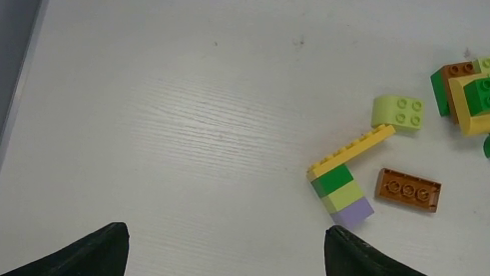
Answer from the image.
> If the long yellow brick at column 384, row 131 is the target, is a rightward correction in the camera view the wrong move?
no
> In standard image coordinates, is the x value of the long yellow brick at column 384, row 131 greater than half the image width?
yes
